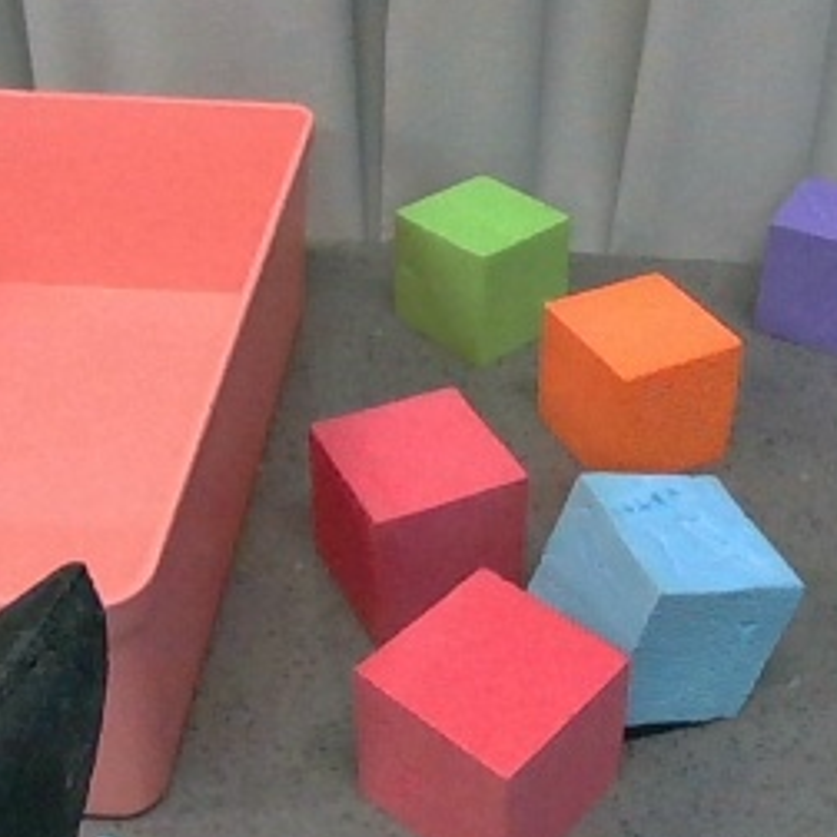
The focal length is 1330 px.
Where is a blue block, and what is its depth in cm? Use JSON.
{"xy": [655, 562], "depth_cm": 41.6}
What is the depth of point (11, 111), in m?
0.613
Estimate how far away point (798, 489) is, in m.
0.566
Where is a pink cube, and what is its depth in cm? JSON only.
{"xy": [486, 705], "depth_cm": 37.8}
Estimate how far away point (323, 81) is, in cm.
67.3
